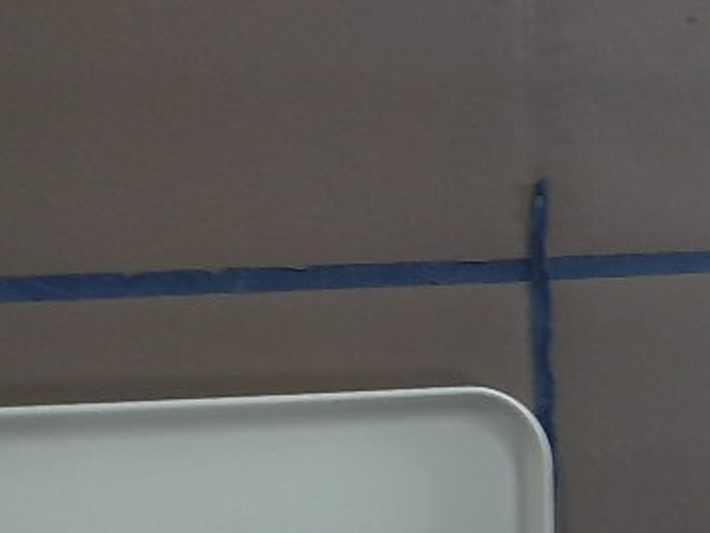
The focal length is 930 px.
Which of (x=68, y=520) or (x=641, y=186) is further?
(x=641, y=186)

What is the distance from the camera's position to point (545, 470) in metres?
0.38

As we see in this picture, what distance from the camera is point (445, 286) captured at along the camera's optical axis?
0.39 m

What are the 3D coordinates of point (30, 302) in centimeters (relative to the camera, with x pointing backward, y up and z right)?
(-36.1, -1.4, -12.1)

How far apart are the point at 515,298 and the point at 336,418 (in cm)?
9.1

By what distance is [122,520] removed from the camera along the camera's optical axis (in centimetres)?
35.6

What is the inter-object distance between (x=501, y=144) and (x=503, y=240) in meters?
0.04

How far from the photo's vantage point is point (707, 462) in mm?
397

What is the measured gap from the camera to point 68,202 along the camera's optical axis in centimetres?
36.6

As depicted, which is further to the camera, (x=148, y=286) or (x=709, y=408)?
(x=709, y=408)

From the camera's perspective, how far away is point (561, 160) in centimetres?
39.9

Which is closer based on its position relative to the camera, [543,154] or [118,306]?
[118,306]

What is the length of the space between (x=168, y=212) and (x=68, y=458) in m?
0.10

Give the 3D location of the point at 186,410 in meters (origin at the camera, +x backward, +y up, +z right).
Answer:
(-0.359, -0.055, -0.064)

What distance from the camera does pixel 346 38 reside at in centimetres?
38.9

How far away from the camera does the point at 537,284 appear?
393 mm

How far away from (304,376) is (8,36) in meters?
0.17

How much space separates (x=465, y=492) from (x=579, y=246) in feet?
0.38

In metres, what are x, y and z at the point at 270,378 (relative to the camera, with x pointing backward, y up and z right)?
(-0.371, -0.044, -0.033)

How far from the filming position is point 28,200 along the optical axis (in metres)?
0.36

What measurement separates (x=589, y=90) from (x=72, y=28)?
0.21m
